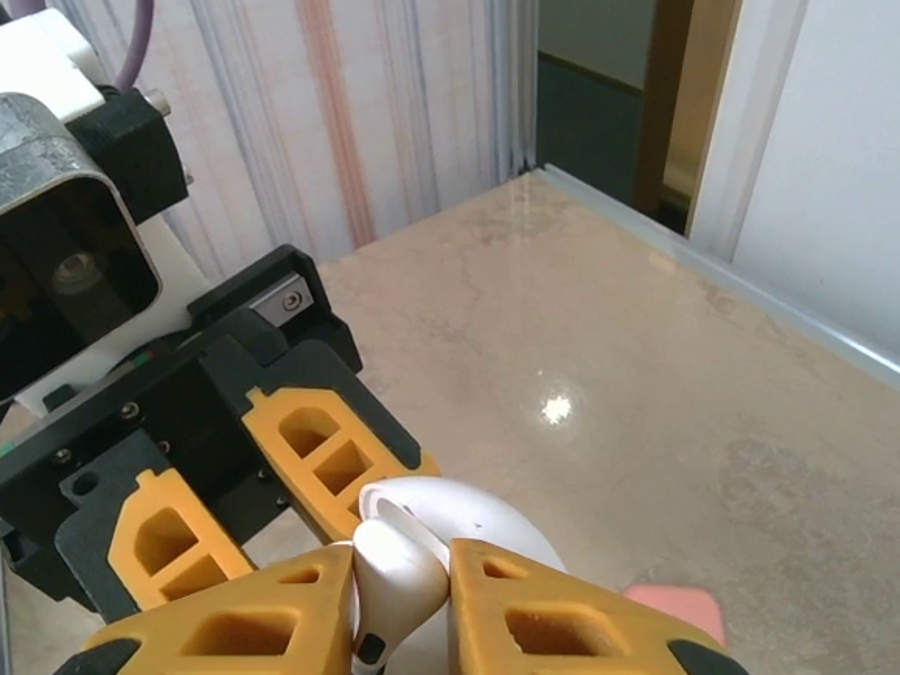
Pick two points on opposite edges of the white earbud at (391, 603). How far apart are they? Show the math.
Physical size ≈ 1.2 cm
Edge pixels: (360, 603), (442, 604)
Size in the image = √((442 - 360)² + (604 - 603)²) = 82 px
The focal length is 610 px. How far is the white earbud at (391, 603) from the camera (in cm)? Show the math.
Depth = focal length × physical size / size in the image = 610 × 1.2 / 82 = 8.9 cm
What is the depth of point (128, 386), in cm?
14.0
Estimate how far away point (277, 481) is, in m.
0.174
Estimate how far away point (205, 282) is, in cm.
15.8
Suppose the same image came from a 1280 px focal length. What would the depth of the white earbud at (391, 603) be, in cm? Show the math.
Depth = focal length × physical size / size in the image = 1280 × 1.2 / 82 = 18.7 cm
